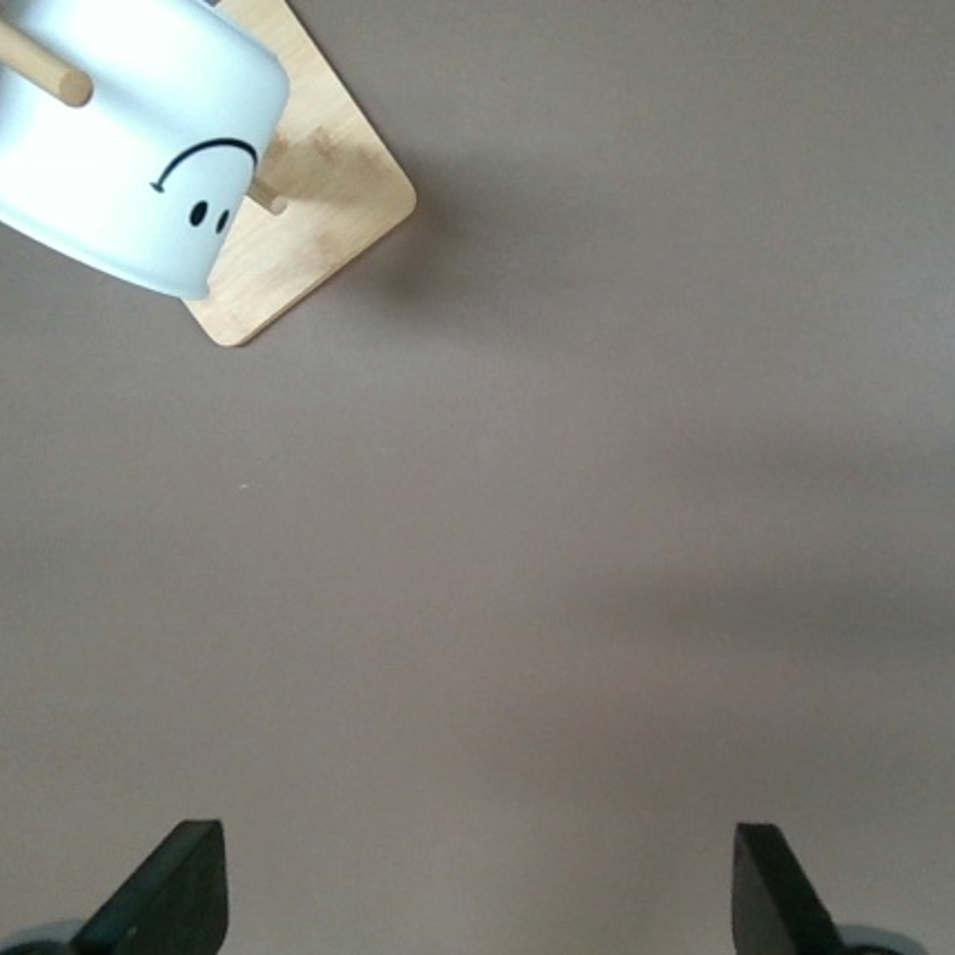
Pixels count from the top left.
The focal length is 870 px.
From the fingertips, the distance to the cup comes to 24 cm.
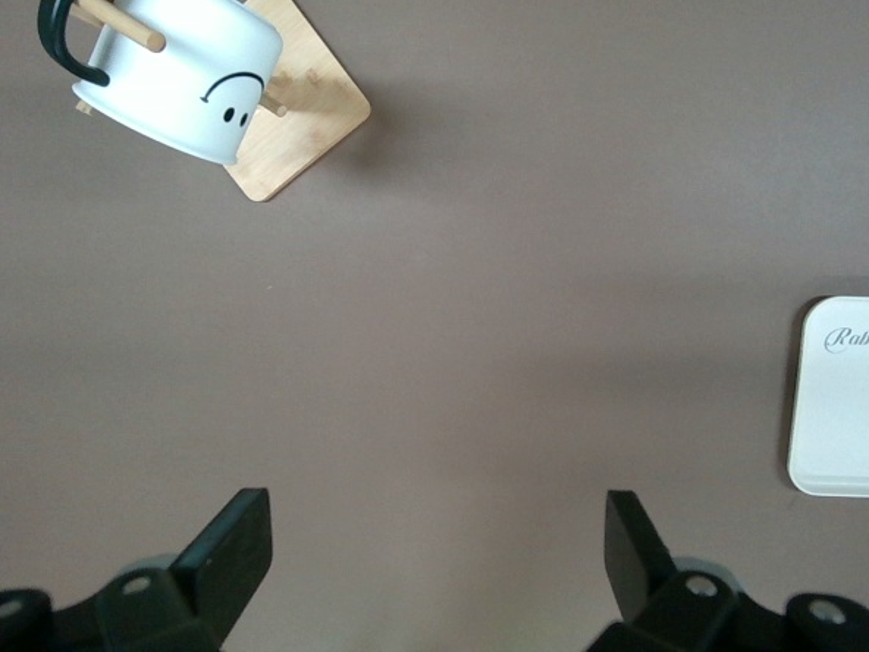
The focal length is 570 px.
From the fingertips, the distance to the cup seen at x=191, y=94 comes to 28 cm.
